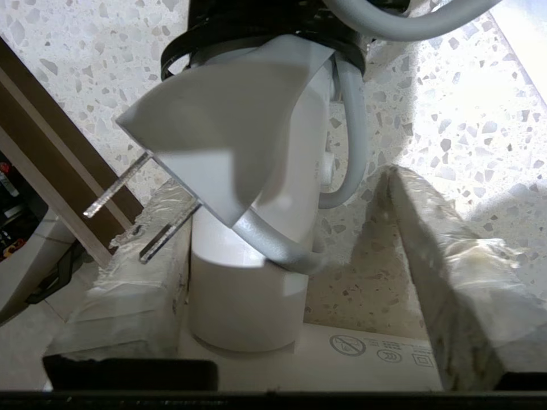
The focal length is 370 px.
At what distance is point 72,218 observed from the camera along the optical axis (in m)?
0.570

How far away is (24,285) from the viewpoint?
2.880ft

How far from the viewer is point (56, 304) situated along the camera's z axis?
1.165 meters

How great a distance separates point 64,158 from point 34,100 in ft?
0.405

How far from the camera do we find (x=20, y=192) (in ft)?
2.623

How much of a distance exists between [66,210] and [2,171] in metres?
0.357

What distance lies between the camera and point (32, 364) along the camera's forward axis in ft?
4.102

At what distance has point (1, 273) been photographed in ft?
2.836

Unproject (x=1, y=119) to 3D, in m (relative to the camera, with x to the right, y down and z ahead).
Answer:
(-0.430, -0.135, 0.564)

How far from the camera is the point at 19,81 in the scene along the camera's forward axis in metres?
0.631

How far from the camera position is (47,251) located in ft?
2.749

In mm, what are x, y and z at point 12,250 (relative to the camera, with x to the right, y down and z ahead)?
(-646, 112, 881)

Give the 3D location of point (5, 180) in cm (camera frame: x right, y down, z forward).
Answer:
(-59.9, -5.5, 79.5)

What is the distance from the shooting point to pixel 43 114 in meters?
0.634
